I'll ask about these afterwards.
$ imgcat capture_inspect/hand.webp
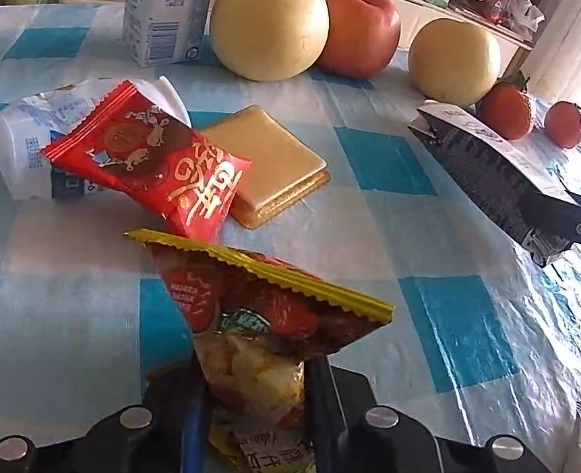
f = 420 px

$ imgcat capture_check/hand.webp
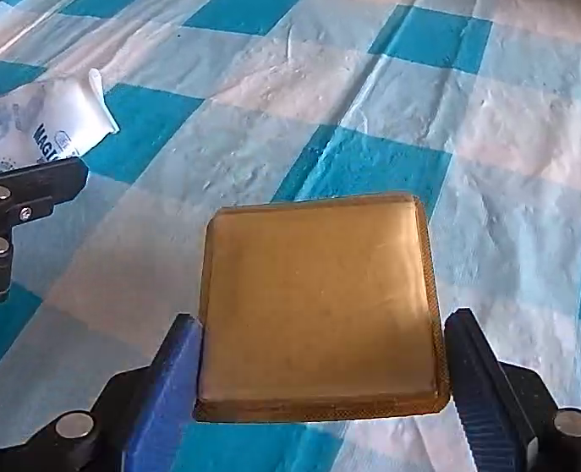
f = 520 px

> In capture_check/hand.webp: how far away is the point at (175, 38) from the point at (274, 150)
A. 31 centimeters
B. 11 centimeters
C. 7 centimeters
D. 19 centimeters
B
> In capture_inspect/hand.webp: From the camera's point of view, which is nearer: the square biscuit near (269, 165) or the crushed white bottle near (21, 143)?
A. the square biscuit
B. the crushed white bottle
B
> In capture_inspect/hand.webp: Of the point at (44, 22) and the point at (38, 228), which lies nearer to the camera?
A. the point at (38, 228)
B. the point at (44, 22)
A
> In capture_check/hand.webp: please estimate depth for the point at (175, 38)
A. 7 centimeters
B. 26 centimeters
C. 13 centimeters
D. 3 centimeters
B
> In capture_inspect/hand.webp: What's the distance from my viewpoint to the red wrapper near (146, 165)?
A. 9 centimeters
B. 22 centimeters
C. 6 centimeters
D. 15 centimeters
D
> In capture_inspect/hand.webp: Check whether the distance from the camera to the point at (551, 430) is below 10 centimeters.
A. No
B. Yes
A
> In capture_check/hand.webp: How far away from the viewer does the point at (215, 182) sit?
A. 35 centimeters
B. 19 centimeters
B
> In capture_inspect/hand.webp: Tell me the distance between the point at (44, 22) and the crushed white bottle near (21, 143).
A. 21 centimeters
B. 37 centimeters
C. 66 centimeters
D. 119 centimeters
A
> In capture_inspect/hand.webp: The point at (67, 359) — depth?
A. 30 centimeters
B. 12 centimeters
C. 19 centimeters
B
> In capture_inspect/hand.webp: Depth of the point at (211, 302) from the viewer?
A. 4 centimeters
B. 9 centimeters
B
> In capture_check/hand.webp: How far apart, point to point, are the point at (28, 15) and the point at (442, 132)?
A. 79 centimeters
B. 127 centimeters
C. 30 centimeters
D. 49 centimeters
C
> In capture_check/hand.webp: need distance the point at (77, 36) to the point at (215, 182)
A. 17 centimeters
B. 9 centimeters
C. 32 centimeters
A
